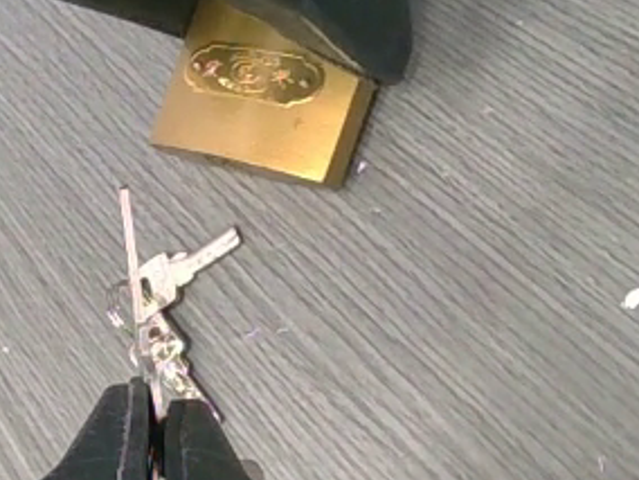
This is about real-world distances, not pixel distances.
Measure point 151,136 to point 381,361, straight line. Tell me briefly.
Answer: 4.0 in
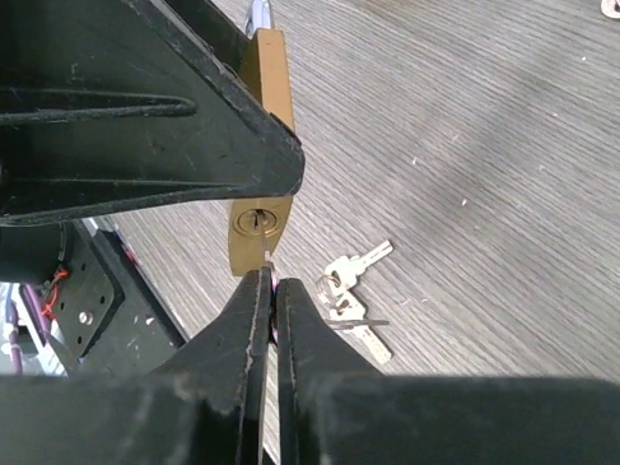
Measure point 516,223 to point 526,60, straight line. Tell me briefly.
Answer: 3.0 in
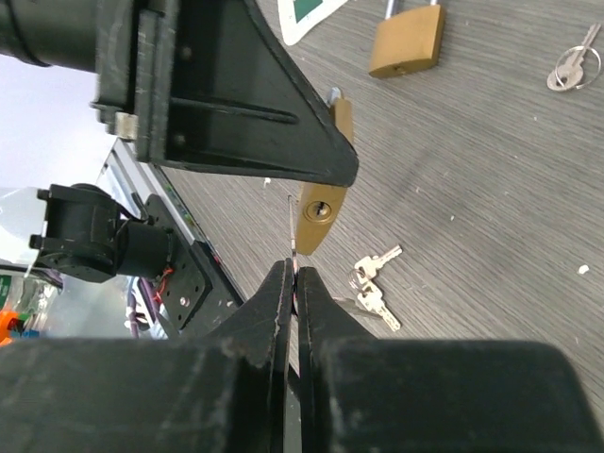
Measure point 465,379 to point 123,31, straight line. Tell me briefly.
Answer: 5.8 in
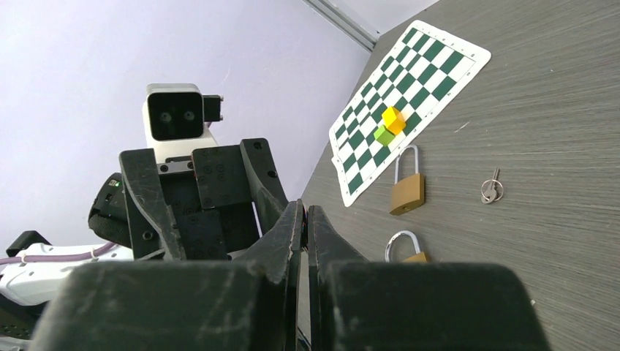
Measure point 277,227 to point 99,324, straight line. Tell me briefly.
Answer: 3.2 in
